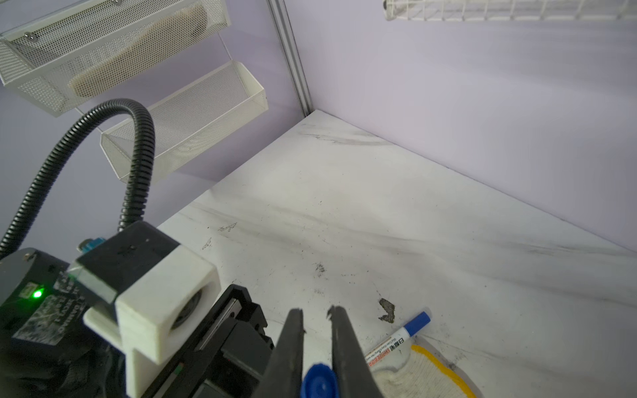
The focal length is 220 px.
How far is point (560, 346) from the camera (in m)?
0.250
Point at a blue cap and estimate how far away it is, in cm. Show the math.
Pixel: (416, 324)
Endpoints: (407, 331), (428, 315)
Size in pixels = sqrt((428 - 407)^2 + (331 - 315)^2) = 26 px
Physical size: about 3.4 cm
Distance from the camera = focal length * physical size / size in pixels = 220 * 3.4 / 26 = 28.8 cm
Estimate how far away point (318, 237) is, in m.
0.430
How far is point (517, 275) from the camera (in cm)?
30.1
